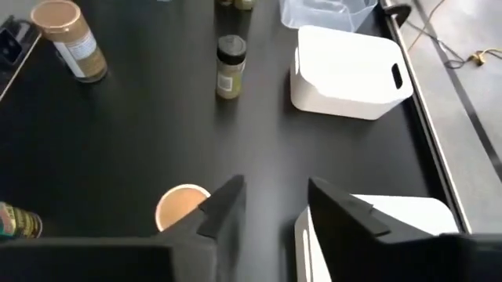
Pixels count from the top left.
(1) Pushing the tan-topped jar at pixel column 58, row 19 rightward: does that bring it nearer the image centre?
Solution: yes
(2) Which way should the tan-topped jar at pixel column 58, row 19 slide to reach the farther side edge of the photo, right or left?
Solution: right
